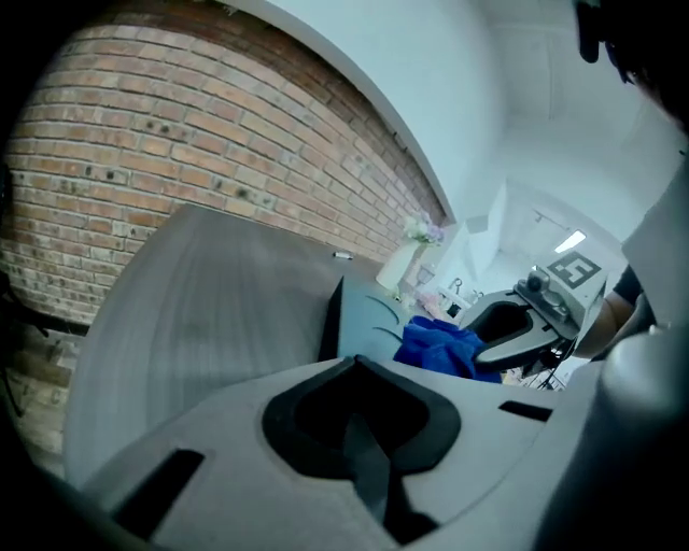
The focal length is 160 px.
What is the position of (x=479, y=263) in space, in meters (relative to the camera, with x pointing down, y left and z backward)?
(-0.260, -2.633, -2.699)

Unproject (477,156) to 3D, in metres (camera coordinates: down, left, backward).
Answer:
(-0.977, -1.062, -0.927)

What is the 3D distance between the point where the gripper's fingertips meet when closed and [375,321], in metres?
0.134

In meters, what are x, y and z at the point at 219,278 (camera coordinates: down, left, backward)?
(0.003, 0.215, -0.233)

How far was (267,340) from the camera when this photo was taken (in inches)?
7.53

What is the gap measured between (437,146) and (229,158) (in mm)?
990

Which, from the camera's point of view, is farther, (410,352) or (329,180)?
(329,180)

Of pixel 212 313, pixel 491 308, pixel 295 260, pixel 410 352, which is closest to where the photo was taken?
pixel 410 352

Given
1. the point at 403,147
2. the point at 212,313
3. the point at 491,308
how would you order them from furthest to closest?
the point at 403,147 > the point at 212,313 > the point at 491,308

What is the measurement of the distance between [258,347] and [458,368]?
0.206 meters

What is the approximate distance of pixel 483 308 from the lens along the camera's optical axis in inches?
6.18

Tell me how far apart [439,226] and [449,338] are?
5.222 ft

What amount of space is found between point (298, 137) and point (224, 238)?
46.2 cm

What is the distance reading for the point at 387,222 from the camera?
3.268 ft

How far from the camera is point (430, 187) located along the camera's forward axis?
40.52 inches

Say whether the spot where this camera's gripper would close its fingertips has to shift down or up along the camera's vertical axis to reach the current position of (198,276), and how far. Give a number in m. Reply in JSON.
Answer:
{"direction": "up", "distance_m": 0.054}

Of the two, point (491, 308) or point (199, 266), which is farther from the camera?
point (199, 266)

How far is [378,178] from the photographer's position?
0.774 meters

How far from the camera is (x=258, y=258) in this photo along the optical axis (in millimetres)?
359

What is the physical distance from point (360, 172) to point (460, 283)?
3061mm

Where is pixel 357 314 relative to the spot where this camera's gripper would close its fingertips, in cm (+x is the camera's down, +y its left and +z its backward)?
(0.3, -0.8, -12.1)

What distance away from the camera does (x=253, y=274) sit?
295mm

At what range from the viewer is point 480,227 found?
1.290 meters

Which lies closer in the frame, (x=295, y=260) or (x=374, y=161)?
(x=295, y=260)

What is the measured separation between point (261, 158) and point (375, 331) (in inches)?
25.60

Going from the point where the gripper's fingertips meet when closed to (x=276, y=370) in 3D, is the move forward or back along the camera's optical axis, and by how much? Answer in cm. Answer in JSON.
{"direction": "forward", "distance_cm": 5.2}

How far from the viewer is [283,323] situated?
23.4 centimetres
